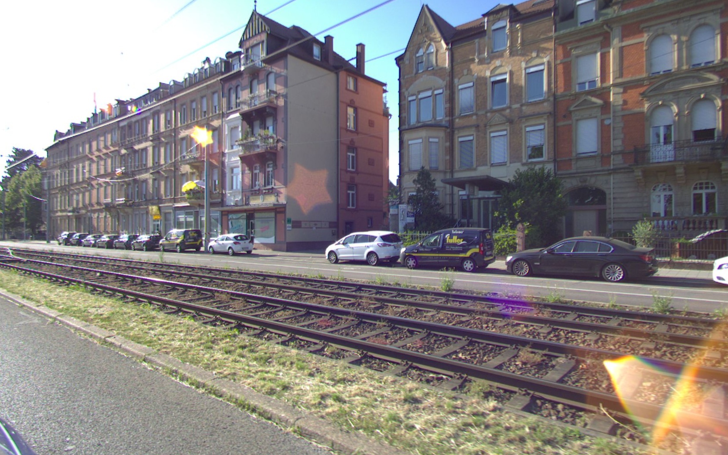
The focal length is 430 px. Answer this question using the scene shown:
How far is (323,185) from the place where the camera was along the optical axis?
118 feet

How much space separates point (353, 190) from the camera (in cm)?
3883

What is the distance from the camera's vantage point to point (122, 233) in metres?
53.9

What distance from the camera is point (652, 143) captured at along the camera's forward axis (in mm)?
23200

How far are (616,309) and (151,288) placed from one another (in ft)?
36.3

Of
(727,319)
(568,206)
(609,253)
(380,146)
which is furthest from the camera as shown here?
(380,146)

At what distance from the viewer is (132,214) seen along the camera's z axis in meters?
51.5

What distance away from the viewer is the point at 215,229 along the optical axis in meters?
39.6

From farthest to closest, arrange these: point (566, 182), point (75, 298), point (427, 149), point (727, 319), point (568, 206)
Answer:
point (427, 149), point (566, 182), point (568, 206), point (75, 298), point (727, 319)

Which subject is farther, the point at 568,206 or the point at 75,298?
the point at 568,206

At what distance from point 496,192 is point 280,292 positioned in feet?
66.6

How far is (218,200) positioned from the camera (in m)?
39.2

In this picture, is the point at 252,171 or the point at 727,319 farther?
the point at 252,171

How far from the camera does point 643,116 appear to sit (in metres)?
23.2

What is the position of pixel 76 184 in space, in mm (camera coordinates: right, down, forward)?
(-44226, -6407, 65334)

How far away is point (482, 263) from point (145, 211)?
4345 cm

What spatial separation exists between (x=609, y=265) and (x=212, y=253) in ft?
84.3

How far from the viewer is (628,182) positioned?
23.6 m

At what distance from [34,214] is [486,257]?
89.2 meters

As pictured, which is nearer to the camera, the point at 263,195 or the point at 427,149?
the point at 427,149

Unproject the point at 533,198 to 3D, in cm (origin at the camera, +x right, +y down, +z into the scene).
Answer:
(928, -156, 2393)

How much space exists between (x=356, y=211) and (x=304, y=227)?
606 centimetres

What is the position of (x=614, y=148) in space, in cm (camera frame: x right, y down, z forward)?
(1366, -420, 2403)
